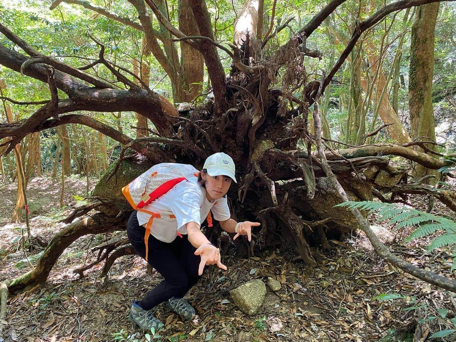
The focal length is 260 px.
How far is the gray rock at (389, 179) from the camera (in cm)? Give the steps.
Edge pixels: (375, 178), (400, 179)
Real size ≈ 30.9 cm
Apparent size = √((400 - 375)² + (179 - 178)²) = 25 px
Distance from the camera = focal length · real size / apparent size = 260 · 30.9 / 25 = 321.4 cm
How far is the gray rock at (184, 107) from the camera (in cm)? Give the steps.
Edge pixels: (176, 107), (191, 105)
Real size ≈ 22.7 cm
Apparent size = √((191 - 176)² + (107 - 105)²) = 15 px
Distance from the camera = focal length · real size / apparent size = 260 · 22.7 / 15 = 393.5 cm
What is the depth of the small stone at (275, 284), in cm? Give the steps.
Edge pixels: (273, 277), (273, 291)
Real size ≈ 14.8 cm
Apparent size = 291 - 277 = 14 px
Distance from the camera = focal length · real size / apparent size = 260 · 14.8 / 14 = 274.9 cm
